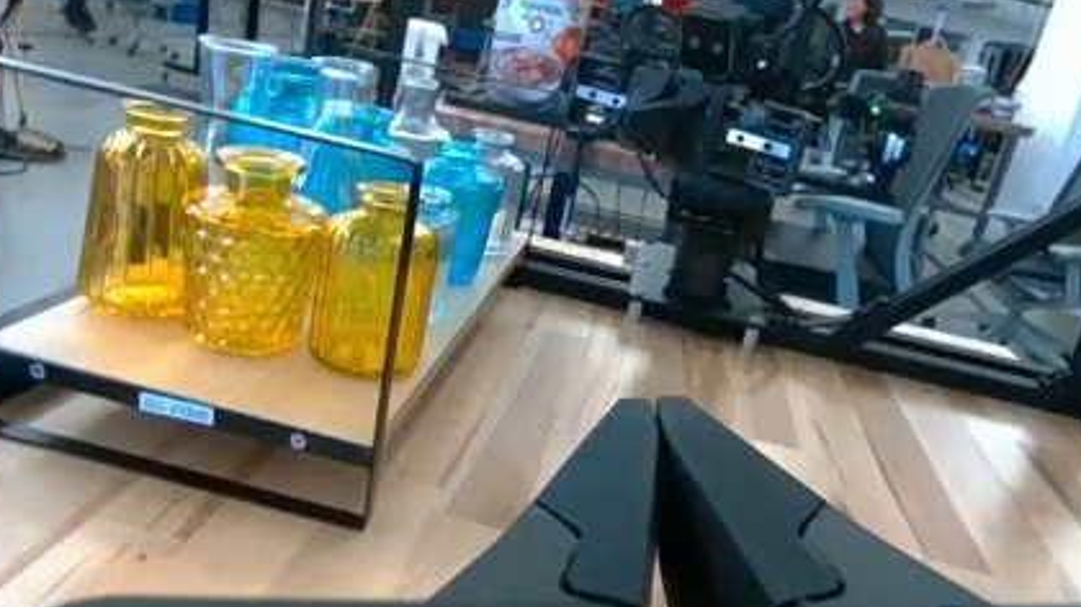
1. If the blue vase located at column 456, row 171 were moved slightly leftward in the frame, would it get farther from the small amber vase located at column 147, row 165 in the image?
no
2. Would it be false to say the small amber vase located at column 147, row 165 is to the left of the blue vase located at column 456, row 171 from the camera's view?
no
